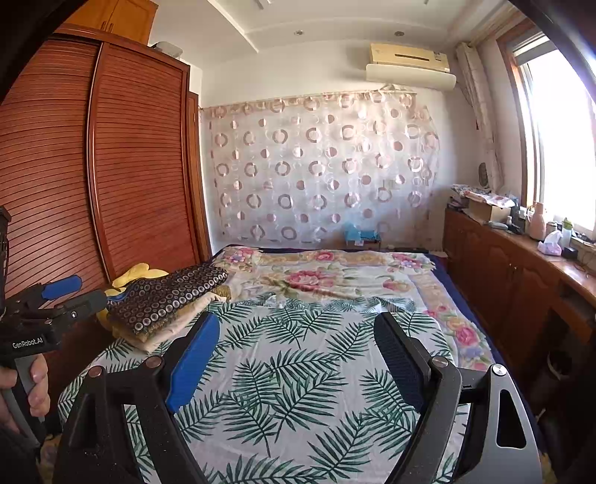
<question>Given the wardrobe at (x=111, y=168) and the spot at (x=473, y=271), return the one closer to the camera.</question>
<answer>wardrobe at (x=111, y=168)</answer>
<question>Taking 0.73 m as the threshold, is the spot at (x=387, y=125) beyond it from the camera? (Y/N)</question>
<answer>Y.</answer>
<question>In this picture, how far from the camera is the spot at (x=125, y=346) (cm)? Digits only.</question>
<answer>36.1</answer>
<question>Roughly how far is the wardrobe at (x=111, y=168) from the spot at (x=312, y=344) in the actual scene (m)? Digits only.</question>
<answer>0.992</answer>
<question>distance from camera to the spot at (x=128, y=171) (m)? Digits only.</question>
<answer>0.796</answer>
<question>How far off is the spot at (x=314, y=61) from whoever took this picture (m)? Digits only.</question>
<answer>1.599</answer>
